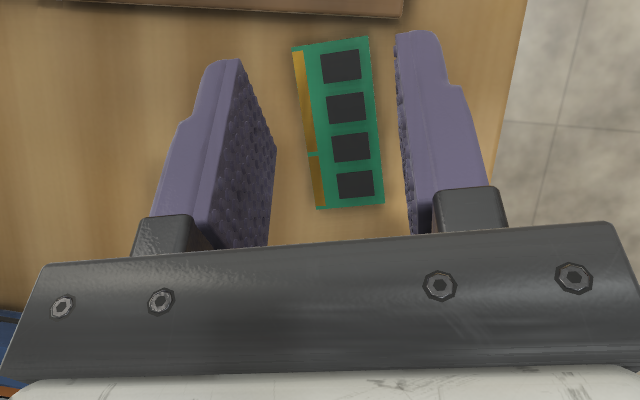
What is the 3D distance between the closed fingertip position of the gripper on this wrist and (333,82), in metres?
0.046

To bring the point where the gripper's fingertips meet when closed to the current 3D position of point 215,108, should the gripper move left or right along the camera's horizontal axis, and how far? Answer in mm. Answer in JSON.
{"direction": "left", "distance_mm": 27}

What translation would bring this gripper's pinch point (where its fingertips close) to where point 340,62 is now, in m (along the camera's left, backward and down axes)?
(-0.006, -0.040, -0.023)

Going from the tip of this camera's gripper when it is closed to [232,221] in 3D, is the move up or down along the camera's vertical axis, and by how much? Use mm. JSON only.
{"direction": "down", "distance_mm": 34}

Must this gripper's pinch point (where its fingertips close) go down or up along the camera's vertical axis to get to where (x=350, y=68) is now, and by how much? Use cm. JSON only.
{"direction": "up", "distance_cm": 2.1}

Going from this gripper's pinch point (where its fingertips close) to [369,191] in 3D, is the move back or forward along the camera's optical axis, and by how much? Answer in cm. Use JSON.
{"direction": "forward", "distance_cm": 5.5}

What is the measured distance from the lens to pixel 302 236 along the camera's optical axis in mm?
198

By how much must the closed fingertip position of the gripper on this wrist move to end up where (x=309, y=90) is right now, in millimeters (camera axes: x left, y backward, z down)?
(6, -46, -14)

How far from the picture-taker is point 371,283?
0.065 m

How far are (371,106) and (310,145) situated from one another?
29 mm

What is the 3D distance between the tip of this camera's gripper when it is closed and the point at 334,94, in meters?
0.047

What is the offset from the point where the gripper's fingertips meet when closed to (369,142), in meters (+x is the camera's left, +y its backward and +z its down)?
(-0.018, -0.050, 0.006)

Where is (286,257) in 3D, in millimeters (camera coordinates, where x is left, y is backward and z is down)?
(5, -70, 9)

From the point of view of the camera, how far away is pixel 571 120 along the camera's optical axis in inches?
36.00

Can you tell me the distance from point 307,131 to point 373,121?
0.027 m

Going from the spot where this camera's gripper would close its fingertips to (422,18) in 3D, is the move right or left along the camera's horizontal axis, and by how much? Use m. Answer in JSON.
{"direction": "right", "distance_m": 0.036}

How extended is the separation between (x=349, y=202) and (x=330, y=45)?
64mm

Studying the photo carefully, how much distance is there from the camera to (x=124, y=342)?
6.7cm

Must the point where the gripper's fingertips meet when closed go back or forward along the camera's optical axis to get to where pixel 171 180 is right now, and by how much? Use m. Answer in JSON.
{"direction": "back", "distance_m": 0.034}

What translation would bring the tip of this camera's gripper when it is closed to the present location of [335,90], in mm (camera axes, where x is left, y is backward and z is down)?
(-4, -45, -14)
